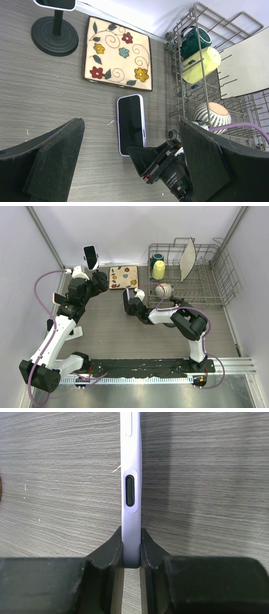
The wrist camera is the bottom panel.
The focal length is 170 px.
Prompt: What is the distance that the fingertips are from the lavender-cased phone at [131, 488]?
a. 0.062 m b. 0.044 m c. 0.031 m
Response: a

